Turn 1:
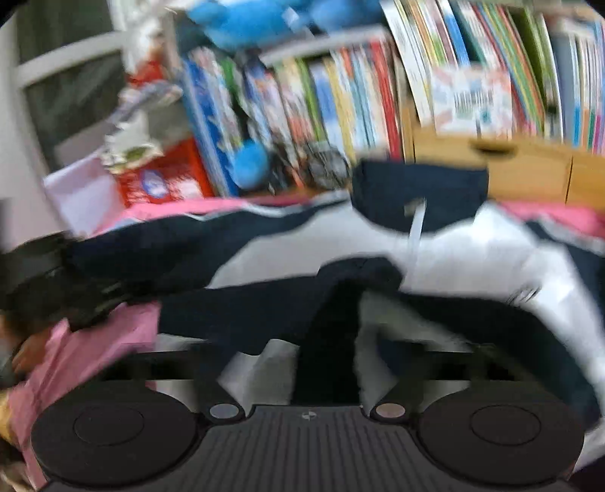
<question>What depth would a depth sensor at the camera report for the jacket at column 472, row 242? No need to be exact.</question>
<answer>0.24 m</answer>
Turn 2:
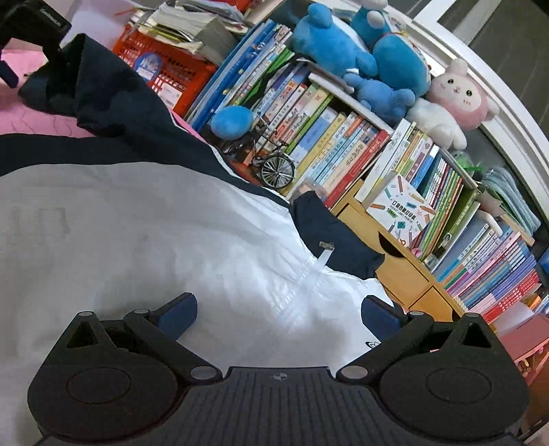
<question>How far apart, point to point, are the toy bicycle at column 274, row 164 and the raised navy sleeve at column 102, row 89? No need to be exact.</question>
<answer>0.34 m</answer>
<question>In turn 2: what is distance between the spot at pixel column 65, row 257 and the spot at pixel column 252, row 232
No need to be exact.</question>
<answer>0.19 m</answer>
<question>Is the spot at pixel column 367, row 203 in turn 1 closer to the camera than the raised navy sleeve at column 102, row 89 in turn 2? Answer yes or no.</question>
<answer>No</answer>
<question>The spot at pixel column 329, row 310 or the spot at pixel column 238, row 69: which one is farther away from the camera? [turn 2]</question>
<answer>The spot at pixel column 238, row 69</answer>
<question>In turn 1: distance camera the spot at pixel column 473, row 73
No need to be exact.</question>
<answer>0.24 m</answer>
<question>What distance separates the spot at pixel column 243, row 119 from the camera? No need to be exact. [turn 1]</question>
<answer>0.42 m</answer>
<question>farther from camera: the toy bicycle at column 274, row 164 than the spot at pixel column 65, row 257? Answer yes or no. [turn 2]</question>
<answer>Yes</answer>
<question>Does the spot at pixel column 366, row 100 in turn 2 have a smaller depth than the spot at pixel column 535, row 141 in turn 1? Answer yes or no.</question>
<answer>No</answer>
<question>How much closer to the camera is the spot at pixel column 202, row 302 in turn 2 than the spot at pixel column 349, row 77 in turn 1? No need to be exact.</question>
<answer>0.19 m</answer>
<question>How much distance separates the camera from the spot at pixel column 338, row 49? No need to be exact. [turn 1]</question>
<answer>0.31 m</answer>
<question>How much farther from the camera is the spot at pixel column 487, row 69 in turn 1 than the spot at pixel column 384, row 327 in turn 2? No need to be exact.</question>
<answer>0.13 m</answer>
